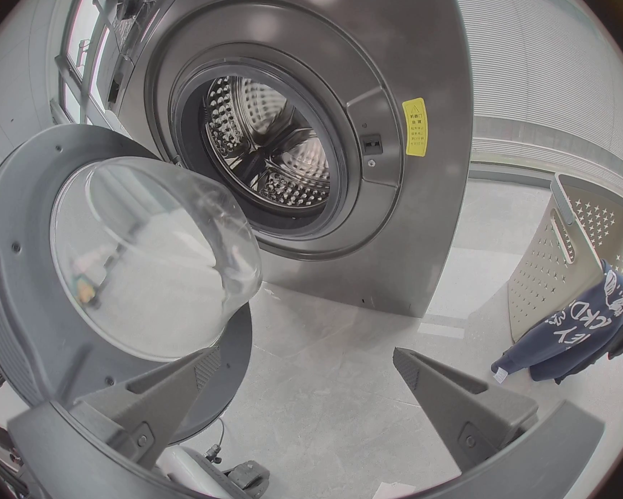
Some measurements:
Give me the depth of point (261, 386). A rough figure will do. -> Roughly 48 cm.
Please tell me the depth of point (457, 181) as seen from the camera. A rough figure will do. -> 16 cm, roughly.
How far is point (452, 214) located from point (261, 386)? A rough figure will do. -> About 63 cm apart.
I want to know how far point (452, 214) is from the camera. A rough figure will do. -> Roughly 20 cm.
